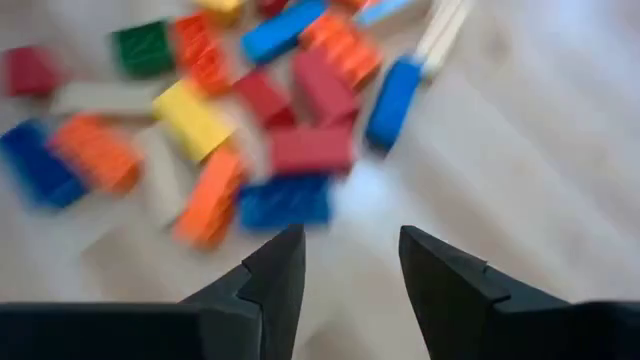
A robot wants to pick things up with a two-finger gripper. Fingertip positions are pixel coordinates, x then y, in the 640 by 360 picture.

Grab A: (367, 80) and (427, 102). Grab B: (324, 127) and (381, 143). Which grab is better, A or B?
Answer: A

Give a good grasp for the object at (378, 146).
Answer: [[366, 99], [414, 118]]

